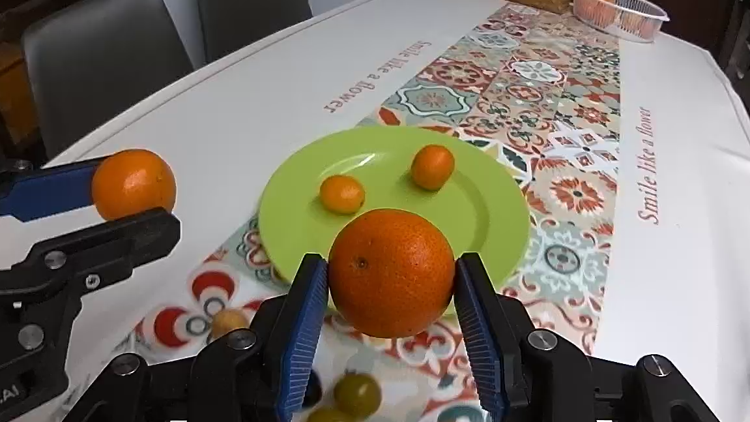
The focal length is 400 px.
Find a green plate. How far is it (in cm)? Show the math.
Pixel: (481, 213)
Endpoints: (261, 201), (527, 208)
Size in the image = √((527 - 261)² + (208 - 201)²) = 266 px
Physical size ≈ 22.1 cm
Depth = focal length · physical size / size in the image = 400 · 22.1 / 266 = 33.2 cm
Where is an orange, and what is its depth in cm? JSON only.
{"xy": [390, 263], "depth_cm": 10.9}
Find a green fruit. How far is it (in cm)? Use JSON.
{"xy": [358, 392], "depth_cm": 19.4}
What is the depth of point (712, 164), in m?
0.421
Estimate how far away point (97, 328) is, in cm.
22.1
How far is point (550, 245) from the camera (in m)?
0.315
